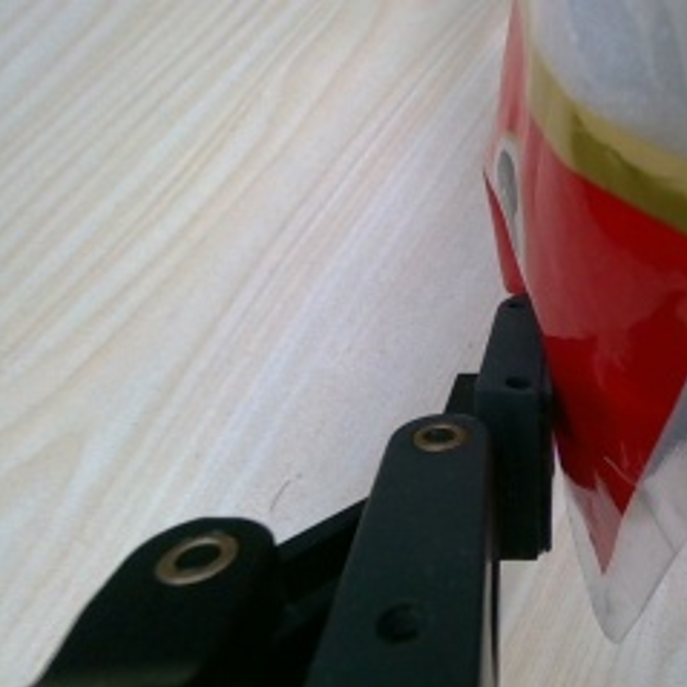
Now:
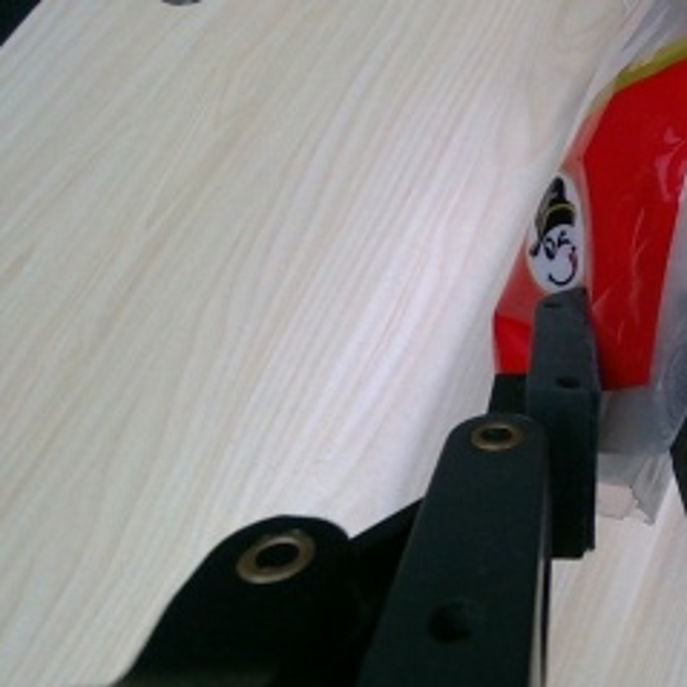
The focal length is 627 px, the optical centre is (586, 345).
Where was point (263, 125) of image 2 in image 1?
out of view
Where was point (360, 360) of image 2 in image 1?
[115, 232]
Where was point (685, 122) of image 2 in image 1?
moved
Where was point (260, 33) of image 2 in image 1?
out of view
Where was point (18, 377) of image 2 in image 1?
out of view
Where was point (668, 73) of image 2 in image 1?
moved
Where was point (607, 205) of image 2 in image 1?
moved
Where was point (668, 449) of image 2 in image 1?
on the gripper
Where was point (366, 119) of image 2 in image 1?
out of view
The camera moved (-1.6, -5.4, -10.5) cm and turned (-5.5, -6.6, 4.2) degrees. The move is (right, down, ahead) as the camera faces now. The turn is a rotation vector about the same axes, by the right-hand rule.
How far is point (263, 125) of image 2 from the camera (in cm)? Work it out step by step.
Same point in image 1: out of view, so can't triangulate
Depth by eye ≈ 37.0 cm
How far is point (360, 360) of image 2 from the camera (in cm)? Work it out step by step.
Same point in image 1: (115, 232)
Lens distortion: small
Corrected for the turn = (115, 232) rotated by (5.5, 6.6, -4.2) degrees = (204, 210)
Shift in x = 204 − 360 = -156 px
Pixels from centre = 204 − 586 = -382 px
Depth = (focal length × move right − pixels from centre × move ahead) ÷ shift = (627 × (-1.6) − (-382) × (-10.5)) ÷ (-156) = (-1003.2 − 4011) ÷ (-156) = -5014.2 ÷ (-156) = 32.1 cm
